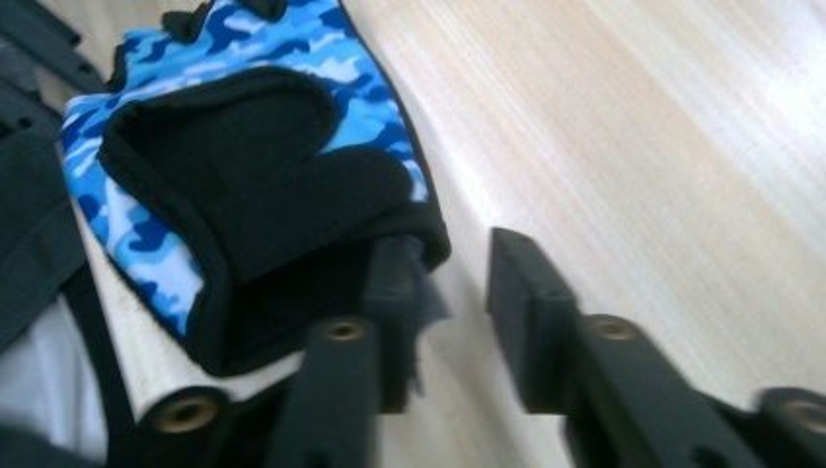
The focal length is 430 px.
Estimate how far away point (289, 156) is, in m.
0.115
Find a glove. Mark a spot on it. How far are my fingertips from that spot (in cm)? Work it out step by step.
Where the fingertips would meet: at (445, 258), depth ≈ 11.2 cm
Glove: at (244, 166), depth ≈ 11.4 cm
Forward = object depth − fingertip depth = 11.4 − 11.2 = 0.2 cm
Right of the fingertips ≈ -5.4 cm
Down from the fingertips ≈ -2.5 cm
Distance = √(forward² + right² + down²) = √(0.2² + (-5.4)² + (-2.5)²) = 6.0 cm
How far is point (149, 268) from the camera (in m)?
0.104
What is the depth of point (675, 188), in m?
0.132
